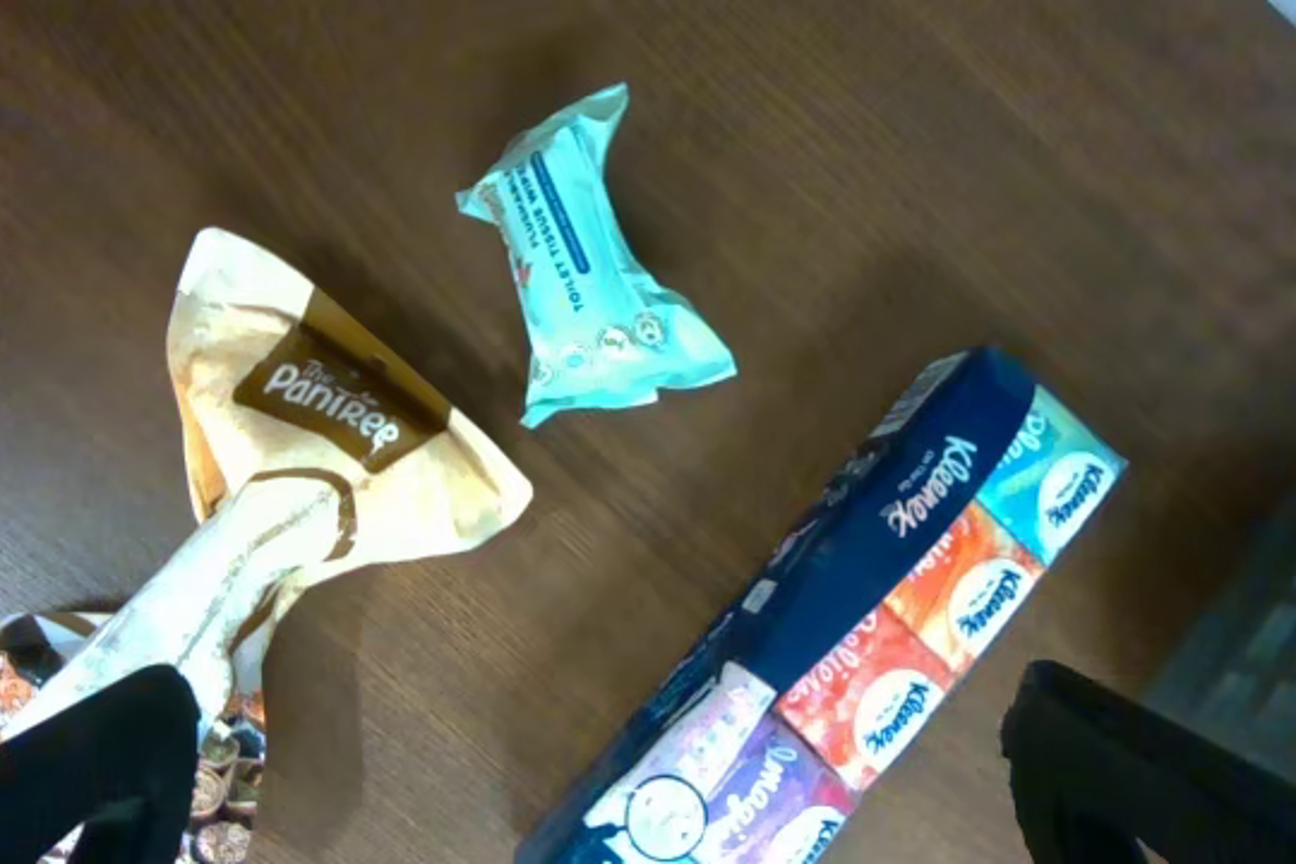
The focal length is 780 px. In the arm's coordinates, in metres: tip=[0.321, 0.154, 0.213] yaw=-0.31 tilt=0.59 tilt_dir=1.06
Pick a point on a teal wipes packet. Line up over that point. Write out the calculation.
Teal wipes packet: at (591, 260)
Going straight down, the gripper lands at: (554, 581)
Offset right in the picture ≈ 0.009 m
Offset up in the picture ≈ 0.117 m
Picture right, in the arm's axes = (cos(yaw), sin(yaw)) = (cos(-0.31), sin(-0.31)) = (0.952, -0.305)
Picture up, in the arm's axes = (-sin(yaw), cos(yaw)) = (0.305, 0.952)
Move = offset right × picture right + offset up × picture up = 0.009 × (0.952, -0.305) + 0.117 × (0.305, 0.952) = (0.044, 0.109) m
Target = tip + move = (0.321, 0.154) + (0.044, 0.109) = (0.365, 0.263) m
Distance to move = √(0.044² + 0.109²) = 0.118 m
Lined up already (within 0.02 m)? 0.118 ≥ 0.02, so no
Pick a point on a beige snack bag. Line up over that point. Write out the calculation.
Beige snack bag: at (296, 469)
Going straight down, the gripper lands at: (554, 581)
Offset right in the picture ≈ -0.089 m
Offset up in the picture ≈ 0.040 m
Picture right, in the arm's axes = (cos(yaw), sin(yaw)) = (cos(-0.31), sin(-0.31)) = (0.952, -0.305)
Picture up, in the arm's axes = (-sin(yaw), cos(yaw)) = (0.305, 0.952)
Move = offset right × picture right + offset up × picture up = -0.089 × (0.952, -0.305) + 0.040 × (0.305, 0.952) = (-0.073, 0.065) m
Target = tip + move = (0.321, 0.154) + (-0.073, 0.065) = (0.248, 0.219) m
Distance to move = √((-0.073)² + 0.065²) = 0.098 m
Lined up already (within 0.02 m)? 0.098 ≥ 0.02, so no
